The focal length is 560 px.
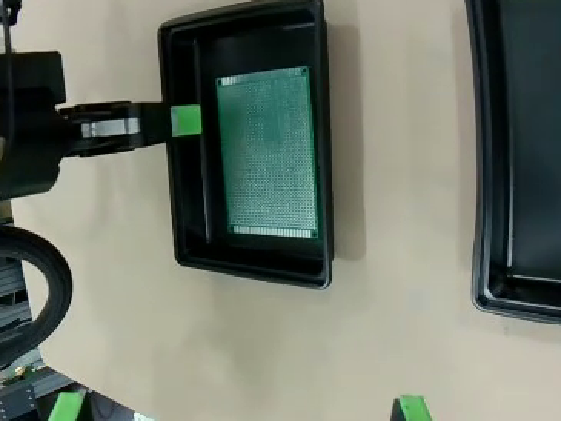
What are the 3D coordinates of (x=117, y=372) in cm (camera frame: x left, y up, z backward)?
(18.6, -18.5, -59.2)

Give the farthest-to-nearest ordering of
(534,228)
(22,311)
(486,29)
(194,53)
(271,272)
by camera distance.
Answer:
(22,311), (194,53), (271,272), (534,228), (486,29)

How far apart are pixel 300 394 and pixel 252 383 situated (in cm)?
5.1

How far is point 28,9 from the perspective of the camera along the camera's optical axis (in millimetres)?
572

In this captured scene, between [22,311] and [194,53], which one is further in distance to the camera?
[22,311]

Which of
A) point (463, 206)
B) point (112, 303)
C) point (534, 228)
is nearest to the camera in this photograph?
point (534, 228)

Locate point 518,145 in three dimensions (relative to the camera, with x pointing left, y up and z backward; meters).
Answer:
(-0.133, 0.038, -0.288)

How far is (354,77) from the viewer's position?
1.139ft

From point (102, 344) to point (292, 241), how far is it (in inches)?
12.63

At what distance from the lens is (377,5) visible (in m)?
0.327

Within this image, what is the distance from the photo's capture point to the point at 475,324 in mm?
325

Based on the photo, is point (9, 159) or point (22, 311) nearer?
point (9, 159)

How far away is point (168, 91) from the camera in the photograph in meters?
0.404

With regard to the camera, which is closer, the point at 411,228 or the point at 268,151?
the point at 411,228

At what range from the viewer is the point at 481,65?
0.265 metres

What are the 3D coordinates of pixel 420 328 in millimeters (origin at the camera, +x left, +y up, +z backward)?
(-93, -76, -350)

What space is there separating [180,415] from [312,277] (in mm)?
271

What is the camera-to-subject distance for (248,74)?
1.300 ft

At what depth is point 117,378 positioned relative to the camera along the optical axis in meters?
0.595

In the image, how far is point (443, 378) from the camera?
34.4 cm

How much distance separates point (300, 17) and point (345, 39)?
3.3 centimetres

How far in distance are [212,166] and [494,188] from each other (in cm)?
22.4

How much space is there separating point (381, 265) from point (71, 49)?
38.8cm
